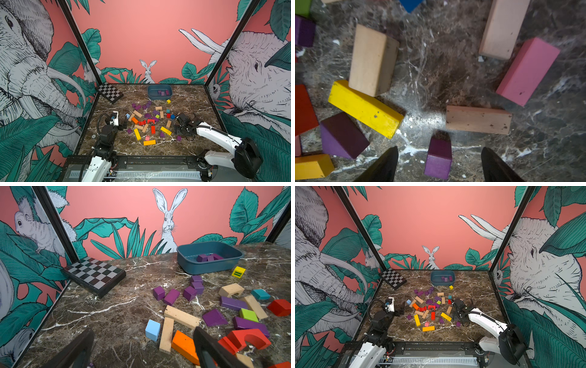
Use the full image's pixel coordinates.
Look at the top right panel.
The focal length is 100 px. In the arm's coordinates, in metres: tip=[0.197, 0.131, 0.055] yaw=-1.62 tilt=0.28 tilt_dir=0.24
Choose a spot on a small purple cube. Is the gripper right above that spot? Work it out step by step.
Small purple cube: at (438, 157)
Going straight down, the gripper lands at: (442, 125)
Gap right in the image ~ -0.003 m
Gap up in the image ~ -0.022 m
Image right, in the arm's axes = (cos(yaw), sin(yaw)) = (cos(-1.62), sin(-1.62)) = (-0.049, -0.999)
Image up, in the arm's axes = (-sin(yaw), cos(yaw)) = (0.999, -0.049)
Move = gap right * image right + gap up * image up = -0.003 * (-0.049, -0.999) + (-0.022) * (0.999, -0.049) = (-0.022, 0.004) m
Target = tip + move = (0.197, 0.131) + (-0.022, 0.004) = (0.175, 0.135) m
Distance to move = sqrt((-0.022)**2 + 0.004**2) = 0.022 m
Lined up (within 0.02 m)? 0.022 >= 0.02, so no
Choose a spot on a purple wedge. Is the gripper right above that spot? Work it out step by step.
Purple wedge: at (342, 135)
Going straight down, the gripper lands at: (442, 125)
Gap right in the image ~ -0.131 m
Gap up in the image ~ -0.009 m
Image right, in the arm's axes = (cos(yaw), sin(yaw)) = (cos(-1.62), sin(-1.62)) = (-0.049, -0.999)
Image up, in the arm's axes = (-sin(yaw), cos(yaw)) = (0.999, -0.049)
Move = gap right * image right + gap up * image up = -0.131 * (-0.049, -0.999) + (-0.009) * (0.999, -0.049) = (-0.003, 0.131) m
Target = tip + move = (0.197, 0.131) + (-0.003, 0.131) = (0.194, 0.262) m
Distance to move = sqrt((-0.003)**2 + 0.131**2) = 0.131 m
Lined up (within 0.02 m)? 0.131 >= 0.02, so no
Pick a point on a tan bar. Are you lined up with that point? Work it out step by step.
Tan bar: at (478, 120)
Going straight down, the gripper lands at: (442, 125)
Gap right in the image ~ 0.042 m
Gap up in the image ~ 0.016 m
Image right, in the arm's axes = (cos(yaw), sin(yaw)) = (cos(-1.62), sin(-1.62)) = (-0.049, -0.999)
Image up, in the arm's axes = (-sin(yaw), cos(yaw)) = (0.999, -0.049)
Move = gap right * image right + gap up * image up = 0.042 * (-0.049, -0.999) + 0.016 * (0.999, -0.049) = (0.014, -0.043) m
Target = tip + move = (0.197, 0.131) + (0.014, -0.043) = (0.211, 0.088) m
Distance to move = sqrt(0.014**2 + (-0.043)**2) = 0.045 m
Lined up (within 0.02 m)? 0.045 >= 0.02, so no
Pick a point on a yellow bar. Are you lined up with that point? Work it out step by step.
Yellow bar: at (365, 108)
Going straight down, the gripper lands at: (442, 125)
Gap right in the image ~ -0.096 m
Gap up in the image ~ 0.024 m
Image right, in the arm's axes = (cos(yaw), sin(yaw)) = (cos(-1.62), sin(-1.62)) = (-0.049, -0.999)
Image up, in the arm's axes = (-sin(yaw), cos(yaw)) = (0.999, -0.049)
Move = gap right * image right + gap up * image up = -0.096 * (-0.049, -0.999) + 0.024 * (0.999, -0.049) = (0.029, 0.095) m
Target = tip + move = (0.197, 0.131) + (0.029, 0.095) = (0.226, 0.226) m
Distance to move = sqrt(0.029**2 + 0.095**2) = 0.099 m
Lined up (within 0.02 m)? 0.099 >= 0.02, so no
